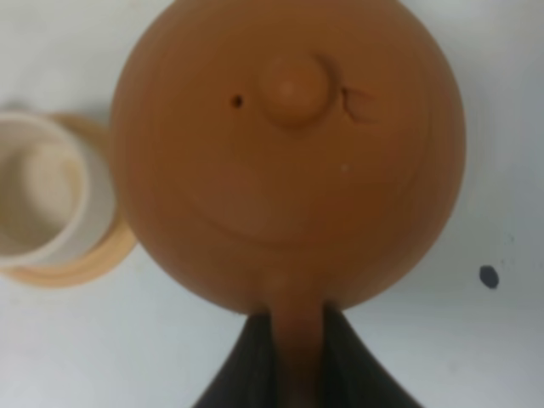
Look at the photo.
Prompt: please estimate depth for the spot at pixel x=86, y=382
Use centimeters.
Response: 21.2 cm

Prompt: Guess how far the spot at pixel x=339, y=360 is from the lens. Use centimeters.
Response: 9.2 cm

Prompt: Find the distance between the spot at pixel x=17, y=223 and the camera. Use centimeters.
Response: 20.4 cm

